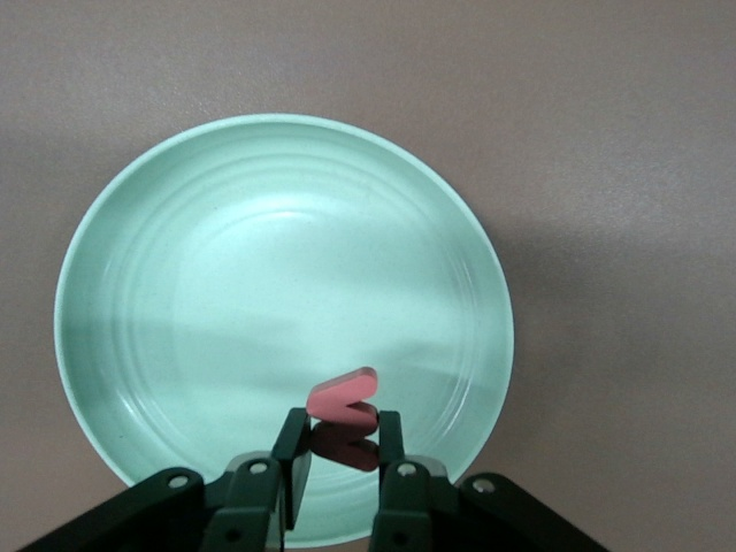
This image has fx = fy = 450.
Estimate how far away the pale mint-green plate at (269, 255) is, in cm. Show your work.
True span: about 19.1 cm
Edges: (57, 301), (508, 293)
Apparent span = sqrt((508 - 57)^2 + (301 - 293)^2) = 451 px
Distance from the camera = focal length * true span / apparent span = 450 * 19.1 / 451 = 19.1 cm
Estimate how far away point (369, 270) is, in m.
0.211
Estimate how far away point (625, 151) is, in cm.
20.7
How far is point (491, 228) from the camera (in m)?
0.212
